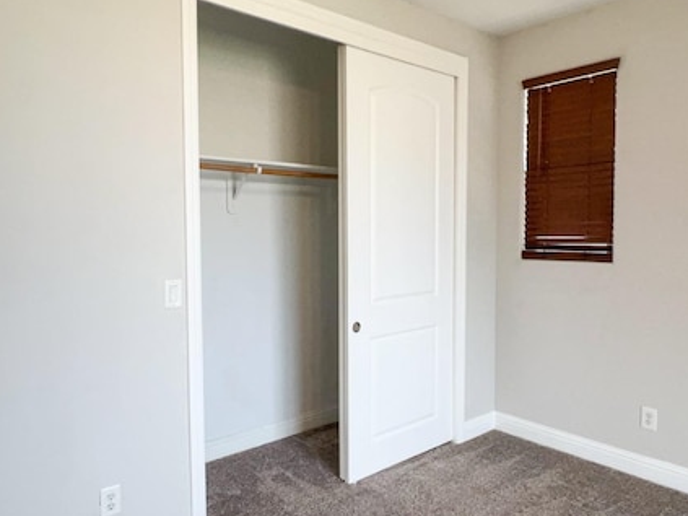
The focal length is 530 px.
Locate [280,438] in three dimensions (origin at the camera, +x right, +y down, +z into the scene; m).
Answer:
(-0.41, 1.16, 3.37)

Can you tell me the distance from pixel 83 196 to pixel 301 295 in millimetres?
1819

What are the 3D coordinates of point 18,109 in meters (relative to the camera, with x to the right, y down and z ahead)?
(-1.04, -0.47, 1.69)

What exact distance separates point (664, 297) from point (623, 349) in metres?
0.36

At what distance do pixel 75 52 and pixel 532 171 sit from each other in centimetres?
253

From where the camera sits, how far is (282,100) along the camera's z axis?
327 centimetres

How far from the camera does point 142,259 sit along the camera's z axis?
197cm

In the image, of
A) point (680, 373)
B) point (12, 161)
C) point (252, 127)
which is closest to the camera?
point (12, 161)

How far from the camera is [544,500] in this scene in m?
2.58

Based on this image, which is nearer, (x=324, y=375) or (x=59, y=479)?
(x=59, y=479)

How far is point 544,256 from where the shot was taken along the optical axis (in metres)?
3.20

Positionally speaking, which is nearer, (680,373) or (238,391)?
(680,373)

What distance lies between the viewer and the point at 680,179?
8.59 ft

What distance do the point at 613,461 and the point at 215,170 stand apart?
8.94ft

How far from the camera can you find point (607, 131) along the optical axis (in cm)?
288

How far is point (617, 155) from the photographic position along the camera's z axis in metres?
2.84

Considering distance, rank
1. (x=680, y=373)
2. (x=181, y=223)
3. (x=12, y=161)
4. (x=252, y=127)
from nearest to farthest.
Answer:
1. (x=12, y=161)
2. (x=181, y=223)
3. (x=680, y=373)
4. (x=252, y=127)

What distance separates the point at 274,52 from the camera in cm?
322

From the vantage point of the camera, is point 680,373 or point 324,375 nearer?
point 680,373

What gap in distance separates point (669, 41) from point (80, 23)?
2.68 m

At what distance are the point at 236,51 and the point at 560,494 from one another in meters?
2.97

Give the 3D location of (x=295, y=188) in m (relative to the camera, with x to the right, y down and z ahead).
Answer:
(-0.31, -0.45, 3.36)

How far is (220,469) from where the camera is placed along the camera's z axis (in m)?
2.94
